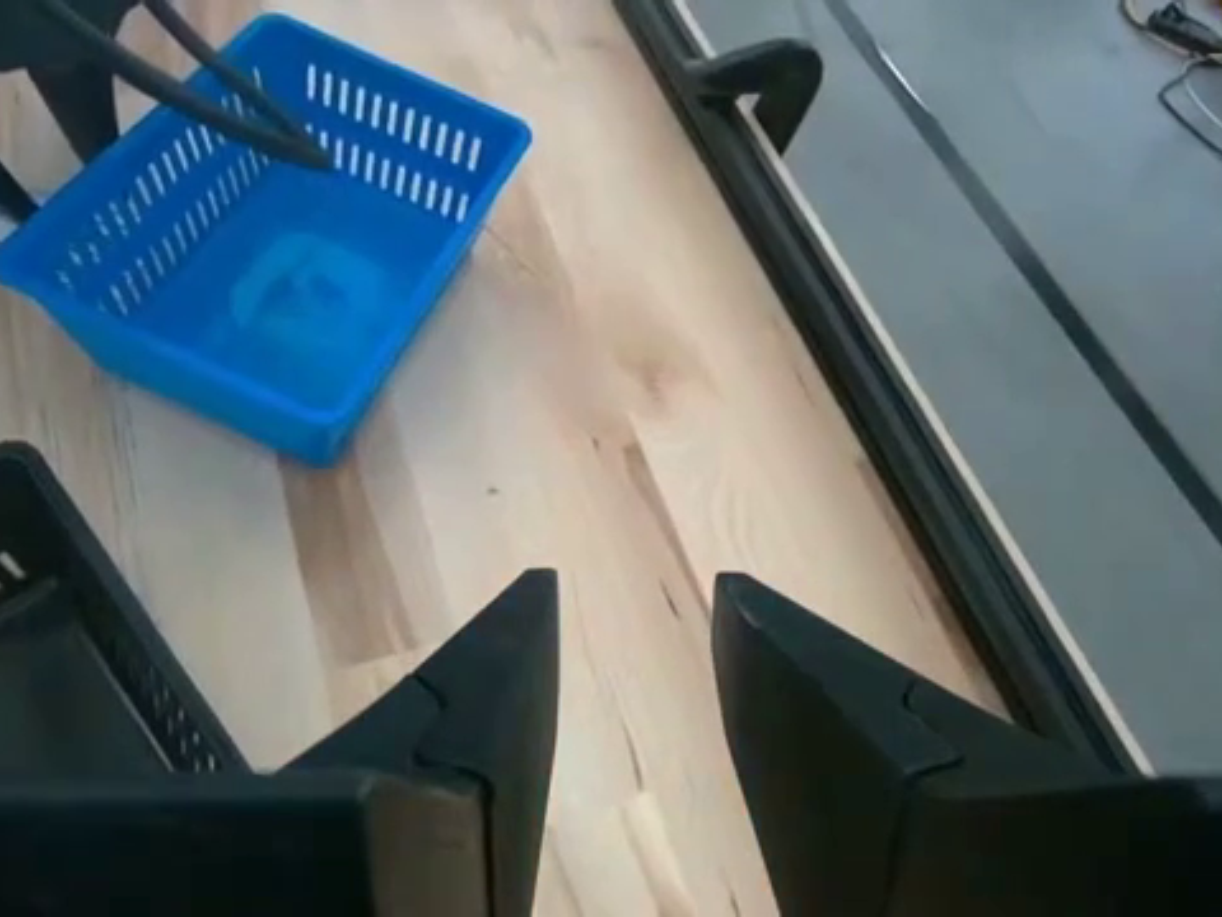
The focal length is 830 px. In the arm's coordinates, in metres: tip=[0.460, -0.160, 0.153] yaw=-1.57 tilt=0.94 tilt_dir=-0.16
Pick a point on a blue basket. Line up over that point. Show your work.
Blue basket: at (238, 271)
Spot straight below the gripper: (480, 807)
Error right in the image ~ -0.106 m
Error up in the image ~ 0.187 m
Image right, in the arm's axes = (cos(yaw), sin(yaw)) = (cos(-1.57), sin(-1.57)) = (0.001, -1.000)
Image up, in the arm's axes = (-sin(yaw), cos(yaw)) = (1.000, 0.001)
Move = error right * image right + error up * image up = -0.106 * (0.001, -1.000) + 0.187 * (1.000, 0.001) = (0.187, 0.106) m
Goal = tip + move = (0.460, -0.160) + (0.187, 0.106) = (0.647, -0.054) m
Length of the move = sqrt(0.187**2 + 0.106**2) = 0.215 m
Lined up before moving (within 0.02 m)? 0.215 >= 0.02, so no
